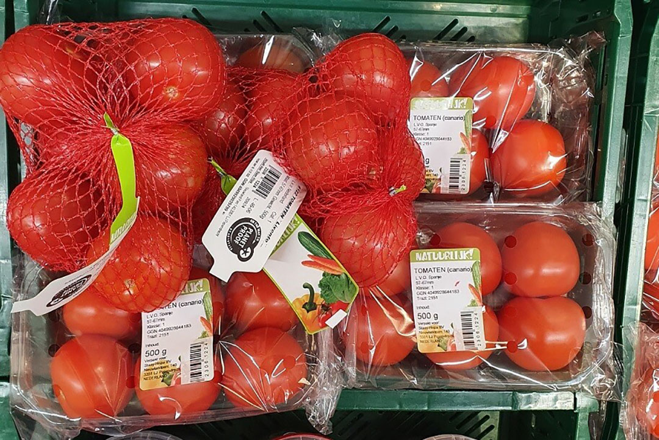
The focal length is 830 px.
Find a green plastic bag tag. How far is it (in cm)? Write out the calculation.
Position in the image: (118, 234)
Edge pixels: (39, 315), (132, 147)
Size in pixels = √((132 - 39)² + (315 - 147)²) = 192 px
True size ≈ 12.2 cm
Distance = focal length × true size / size in pixels = 830 × 12.2 / 192 = 52.7 cm
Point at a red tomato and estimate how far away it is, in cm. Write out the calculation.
Position in the image: (142, 266)
Edge pixels: (99, 292), (184, 241)
Size in pixels = √((184 - 99)² + (292 - 241)²) = 99 px
True size ≈ 6.7 cm
Distance = focal length × true size / size in pixels = 830 × 6.7 / 99 = 56.2 cm
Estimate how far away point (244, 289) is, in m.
0.61
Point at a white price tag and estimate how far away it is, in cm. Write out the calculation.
Position in the image: (253, 217)
Edge pixels: (217, 277), (280, 167)
Size in pixels = √((280 - 217)² + (277 - 167)²) = 127 px
True size ≈ 8.6 cm
Distance = focal length × true size / size in pixels = 830 × 8.6 / 127 = 56.2 cm
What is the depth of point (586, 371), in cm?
64.6
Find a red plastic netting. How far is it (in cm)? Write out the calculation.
Position in the image: (356, 154)
Edge pixels: (346, 40), (368, 285)
Size in pixels = √((368 - 346)² + (285 - 40)²) = 246 px
True size ≈ 17.4 cm
Distance = focal length × true size / size in pixels = 830 × 17.4 / 246 = 58.7 cm
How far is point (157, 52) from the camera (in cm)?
55.7
